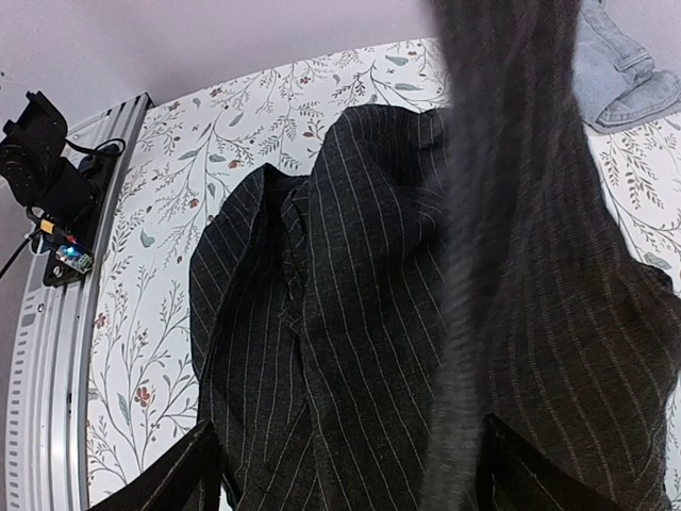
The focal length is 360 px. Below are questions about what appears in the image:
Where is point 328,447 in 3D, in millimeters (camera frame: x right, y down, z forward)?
(-8, 106, 179)

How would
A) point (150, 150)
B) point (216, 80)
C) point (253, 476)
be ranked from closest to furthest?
point (253, 476) < point (150, 150) < point (216, 80)

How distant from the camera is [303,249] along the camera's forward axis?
25.9cm

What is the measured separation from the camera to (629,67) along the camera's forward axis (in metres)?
0.299

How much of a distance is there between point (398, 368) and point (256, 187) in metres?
0.163

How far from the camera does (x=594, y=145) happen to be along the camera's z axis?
0.291 m

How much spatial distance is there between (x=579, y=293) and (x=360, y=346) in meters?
0.158

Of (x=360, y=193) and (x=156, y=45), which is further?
(x=156, y=45)

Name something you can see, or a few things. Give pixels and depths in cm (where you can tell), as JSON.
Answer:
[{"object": "blurred sleeve", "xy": [500, 213]}, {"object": "pinstriped cloth", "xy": [341, 319], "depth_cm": 20.8}]

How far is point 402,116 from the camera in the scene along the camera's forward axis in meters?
0.300

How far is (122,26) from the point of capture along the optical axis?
0.368 m

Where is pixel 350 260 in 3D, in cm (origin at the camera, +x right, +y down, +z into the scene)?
(0.5, 0.4, 21.0)

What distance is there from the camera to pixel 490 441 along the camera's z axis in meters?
0.081

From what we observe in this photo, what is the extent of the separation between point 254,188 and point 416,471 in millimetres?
221

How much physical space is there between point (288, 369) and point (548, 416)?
168 millimetres

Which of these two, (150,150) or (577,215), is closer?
(577,215)

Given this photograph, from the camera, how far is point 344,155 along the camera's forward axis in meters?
0.237

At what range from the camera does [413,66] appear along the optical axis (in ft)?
1.258
